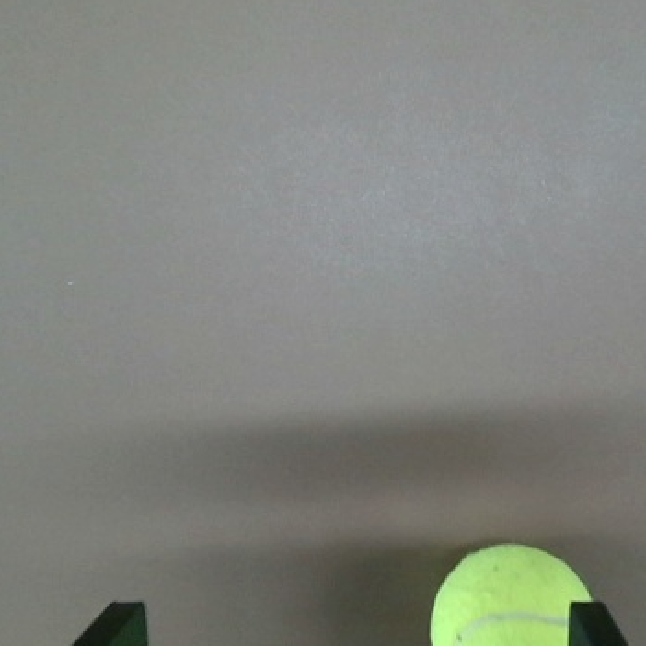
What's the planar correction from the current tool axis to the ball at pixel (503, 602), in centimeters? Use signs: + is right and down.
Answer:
(4.6, 4.1)
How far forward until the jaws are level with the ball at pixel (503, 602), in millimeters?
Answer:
93
